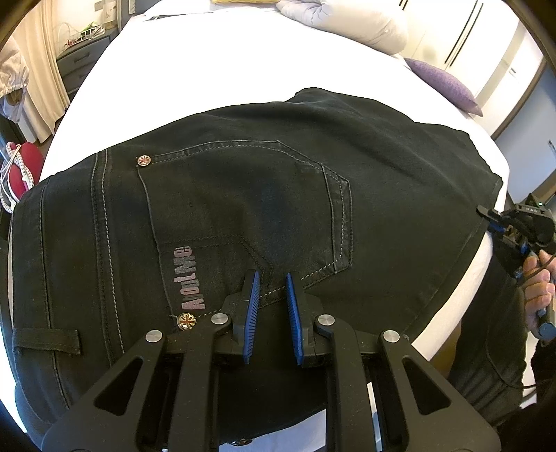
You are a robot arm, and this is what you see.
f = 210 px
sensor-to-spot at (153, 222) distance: 0.106 metres
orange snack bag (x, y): No orange snack bag in this image
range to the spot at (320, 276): 0.117 metres
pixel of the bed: (215, 70)
